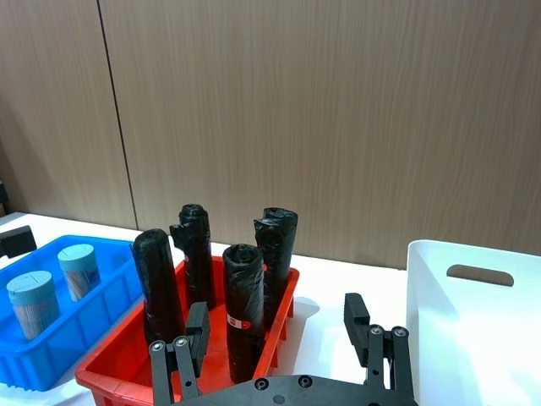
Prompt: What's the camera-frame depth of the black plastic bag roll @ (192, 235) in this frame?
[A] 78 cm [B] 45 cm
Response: [B]

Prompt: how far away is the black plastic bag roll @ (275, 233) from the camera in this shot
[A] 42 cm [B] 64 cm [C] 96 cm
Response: [A]

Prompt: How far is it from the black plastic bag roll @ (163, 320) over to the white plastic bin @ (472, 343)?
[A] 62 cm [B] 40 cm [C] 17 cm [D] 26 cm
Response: [B]

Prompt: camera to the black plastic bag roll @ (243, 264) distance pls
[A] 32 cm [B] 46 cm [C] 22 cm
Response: [A]

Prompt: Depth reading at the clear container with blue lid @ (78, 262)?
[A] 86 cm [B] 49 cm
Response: [B]

